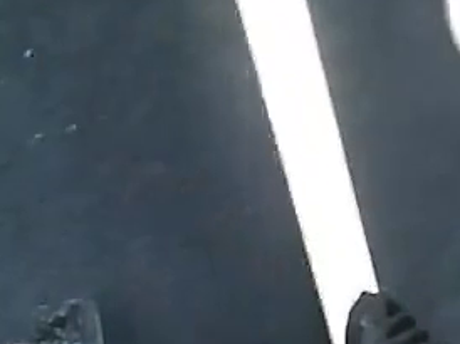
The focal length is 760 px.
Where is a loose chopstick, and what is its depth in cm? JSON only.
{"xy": [277, 71], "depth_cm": 13.8}
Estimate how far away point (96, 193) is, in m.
0.136
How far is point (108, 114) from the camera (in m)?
0.132
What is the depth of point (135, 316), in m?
0.147
